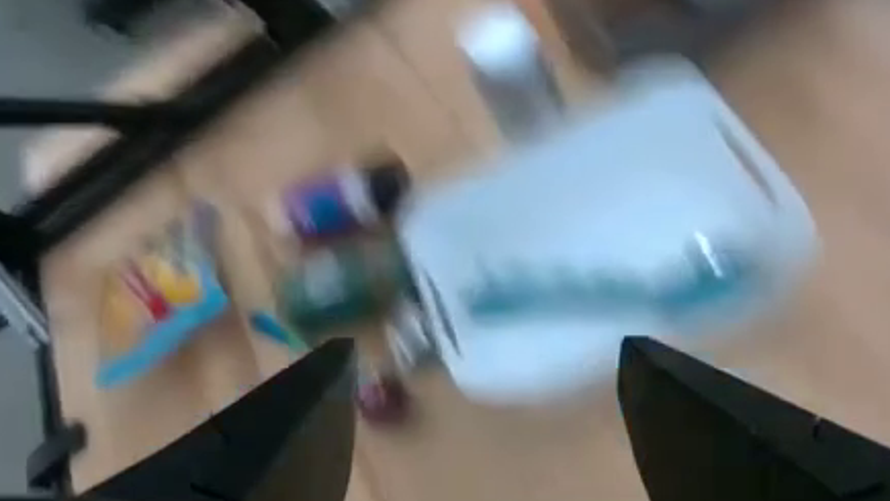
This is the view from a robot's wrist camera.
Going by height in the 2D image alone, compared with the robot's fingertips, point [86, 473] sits lower.
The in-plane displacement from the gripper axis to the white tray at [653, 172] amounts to 6 inches to the right and 2 inches down.
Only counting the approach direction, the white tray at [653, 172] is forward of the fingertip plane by 13 inches.
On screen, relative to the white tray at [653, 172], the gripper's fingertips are lower.
